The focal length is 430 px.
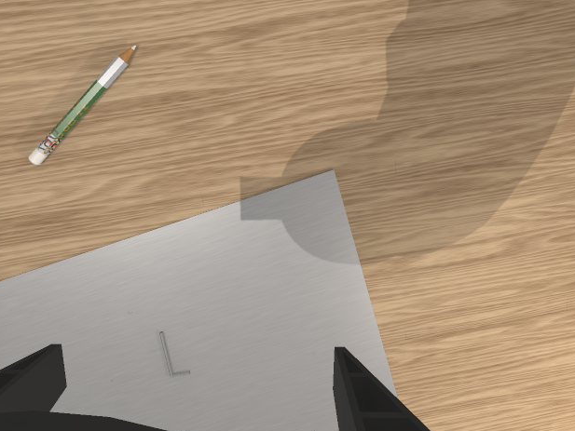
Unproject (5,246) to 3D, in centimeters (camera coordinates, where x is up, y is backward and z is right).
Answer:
(-2.3, -32.3, -21.4)

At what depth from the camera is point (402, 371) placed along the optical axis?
39.9cm

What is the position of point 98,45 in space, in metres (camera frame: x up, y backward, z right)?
(0.116, -0.293, -0.129)

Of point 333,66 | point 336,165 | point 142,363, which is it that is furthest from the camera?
point 142,363

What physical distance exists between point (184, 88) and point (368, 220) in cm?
17.5

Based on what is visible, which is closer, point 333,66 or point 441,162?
point 333,66

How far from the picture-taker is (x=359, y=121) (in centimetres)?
32.9

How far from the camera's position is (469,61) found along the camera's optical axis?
326mm

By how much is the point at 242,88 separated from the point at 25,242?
202 mm

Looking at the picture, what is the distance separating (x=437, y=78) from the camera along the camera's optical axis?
327 mm

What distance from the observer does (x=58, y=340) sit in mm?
348

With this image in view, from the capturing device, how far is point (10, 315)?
1.106 ft

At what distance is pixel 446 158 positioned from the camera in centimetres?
34.6

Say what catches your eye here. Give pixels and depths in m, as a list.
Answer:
- hex key (168, 358): 0.362 m
- pencil (81, 107): 0.295 m

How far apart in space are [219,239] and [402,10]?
8.53 inches

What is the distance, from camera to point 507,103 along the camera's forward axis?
339mm

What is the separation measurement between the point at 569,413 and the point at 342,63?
0.416 m
